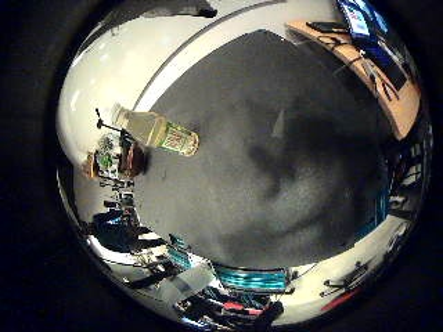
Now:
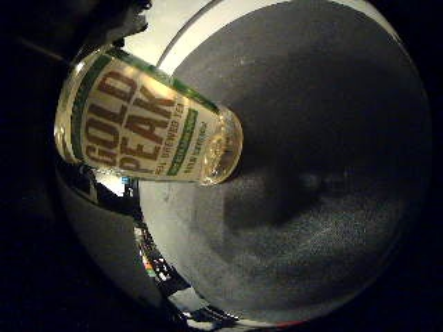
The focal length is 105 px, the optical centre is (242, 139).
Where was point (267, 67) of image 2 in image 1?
[193, 116]
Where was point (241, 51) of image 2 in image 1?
[186, 107]
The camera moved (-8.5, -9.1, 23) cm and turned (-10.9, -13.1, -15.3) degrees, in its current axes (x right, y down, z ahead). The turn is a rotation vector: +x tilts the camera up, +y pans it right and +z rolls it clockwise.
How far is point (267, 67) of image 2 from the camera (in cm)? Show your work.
Match in image 1: (193, 116)
Lens distortion: too large to triangulate
Depth ≈ 10.5 cm
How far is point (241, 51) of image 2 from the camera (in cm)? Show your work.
Match in image 1: (186, 107)
Lens distortion: too large to triangulate
Depth ≈ 14.8 cm
